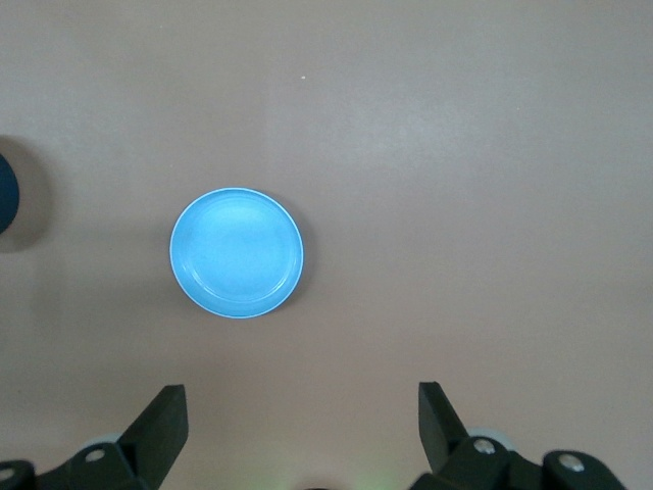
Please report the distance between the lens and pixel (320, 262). 60.6 centimetres
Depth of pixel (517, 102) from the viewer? 56.4 centimetres
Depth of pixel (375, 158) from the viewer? 57.8 centimetres
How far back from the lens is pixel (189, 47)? 55.1 centimetres
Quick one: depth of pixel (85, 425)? 65.8 centimetres
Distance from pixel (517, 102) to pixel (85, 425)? 85.5 centimetres
